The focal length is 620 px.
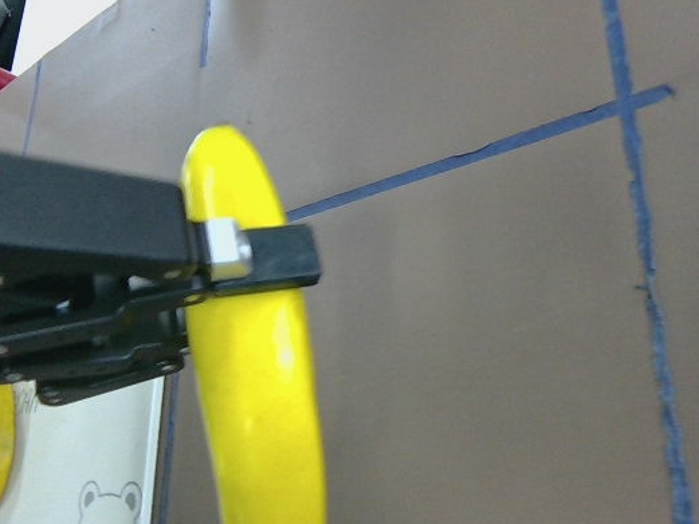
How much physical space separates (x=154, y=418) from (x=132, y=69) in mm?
431

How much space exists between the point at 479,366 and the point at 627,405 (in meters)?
0.086

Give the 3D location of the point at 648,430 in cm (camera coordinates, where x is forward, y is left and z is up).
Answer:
(30.7, -15.0, -8.5)

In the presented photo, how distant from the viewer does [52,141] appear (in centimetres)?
84.4

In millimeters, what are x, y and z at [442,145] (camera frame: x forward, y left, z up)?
(433, -64, 81)

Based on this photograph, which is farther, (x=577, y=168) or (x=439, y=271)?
(x=439, y=271)

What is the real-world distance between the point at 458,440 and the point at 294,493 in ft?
0.634

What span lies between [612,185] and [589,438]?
0.141m

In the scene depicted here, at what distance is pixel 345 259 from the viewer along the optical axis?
0.462 metres

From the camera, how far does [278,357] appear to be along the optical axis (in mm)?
200

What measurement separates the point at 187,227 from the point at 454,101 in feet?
0.982

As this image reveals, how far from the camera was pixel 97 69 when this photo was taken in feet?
2.668

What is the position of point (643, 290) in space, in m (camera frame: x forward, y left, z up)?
(0.326, -0.155, -0.015)

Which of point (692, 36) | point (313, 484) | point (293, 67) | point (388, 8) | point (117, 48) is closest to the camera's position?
point (313, 484)

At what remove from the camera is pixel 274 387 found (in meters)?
0.198

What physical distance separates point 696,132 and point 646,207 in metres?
0.047

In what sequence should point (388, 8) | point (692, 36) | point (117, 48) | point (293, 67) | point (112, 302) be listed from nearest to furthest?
point (112, 302), point (692, 36), point (388, 8), point (293, 67), point (117, 48)

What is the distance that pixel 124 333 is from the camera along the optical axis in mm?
211

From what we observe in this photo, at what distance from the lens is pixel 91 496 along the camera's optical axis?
580mm

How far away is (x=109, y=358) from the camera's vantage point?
0.208m

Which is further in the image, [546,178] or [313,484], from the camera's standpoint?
[546,178]

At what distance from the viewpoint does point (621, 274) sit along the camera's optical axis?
0.335 m

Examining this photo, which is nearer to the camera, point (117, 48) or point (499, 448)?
point (499, 448)
